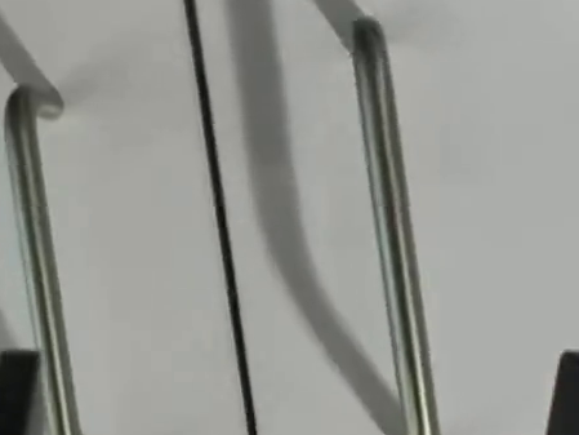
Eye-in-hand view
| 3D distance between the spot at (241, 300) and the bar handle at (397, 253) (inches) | 1.9 |
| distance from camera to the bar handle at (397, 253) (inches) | 9.0 |
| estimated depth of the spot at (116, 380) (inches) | 9.9 |
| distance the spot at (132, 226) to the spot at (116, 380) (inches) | 1.7 |
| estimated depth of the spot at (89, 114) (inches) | 9.9 |
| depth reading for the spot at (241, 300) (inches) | 10.0 |
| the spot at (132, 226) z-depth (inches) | 9.9 |
